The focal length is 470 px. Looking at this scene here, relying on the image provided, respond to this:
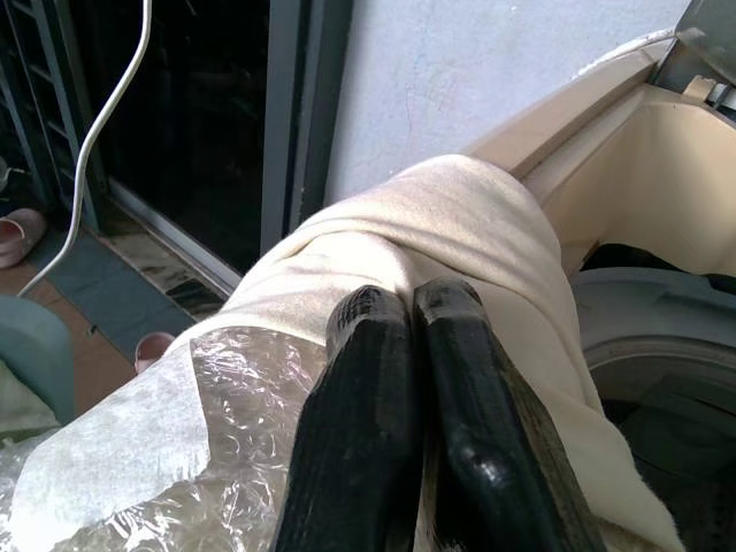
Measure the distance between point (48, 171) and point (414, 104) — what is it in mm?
1195

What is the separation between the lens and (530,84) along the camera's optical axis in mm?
457

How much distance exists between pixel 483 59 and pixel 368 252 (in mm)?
434

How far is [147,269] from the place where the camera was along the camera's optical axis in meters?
1.249

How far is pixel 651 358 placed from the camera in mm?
346

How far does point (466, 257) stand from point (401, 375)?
2.61 inches

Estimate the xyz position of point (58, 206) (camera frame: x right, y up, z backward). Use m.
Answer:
(-0.903, 0.186, -1.358)

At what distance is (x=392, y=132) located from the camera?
0.586m

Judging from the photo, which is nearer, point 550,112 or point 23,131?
point 550,112

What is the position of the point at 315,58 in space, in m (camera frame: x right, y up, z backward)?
(-0.064, 0.259, -0.569)

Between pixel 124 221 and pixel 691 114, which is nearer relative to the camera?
pixel 691 114

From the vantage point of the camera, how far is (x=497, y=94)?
0.484 metres

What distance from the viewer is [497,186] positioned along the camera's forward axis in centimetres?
15.5

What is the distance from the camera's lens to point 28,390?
346mm

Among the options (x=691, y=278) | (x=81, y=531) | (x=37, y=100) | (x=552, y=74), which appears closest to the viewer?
(x=81, y=531)

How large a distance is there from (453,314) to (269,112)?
62.3 cm

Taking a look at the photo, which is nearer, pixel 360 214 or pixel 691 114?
pixel 360 214

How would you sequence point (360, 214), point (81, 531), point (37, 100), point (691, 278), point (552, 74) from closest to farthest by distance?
point (81, 531)
point (360, 214)
point (691, 278)
point (552, 74)
point (37, 100)

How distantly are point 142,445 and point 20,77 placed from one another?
1389 millimetres

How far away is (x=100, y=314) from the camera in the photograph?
1.194 m

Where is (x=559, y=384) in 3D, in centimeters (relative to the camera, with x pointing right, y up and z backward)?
(4.6, -2.7, -11.2)

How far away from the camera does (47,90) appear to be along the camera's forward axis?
44.16 inches

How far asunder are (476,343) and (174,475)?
6.8 cm
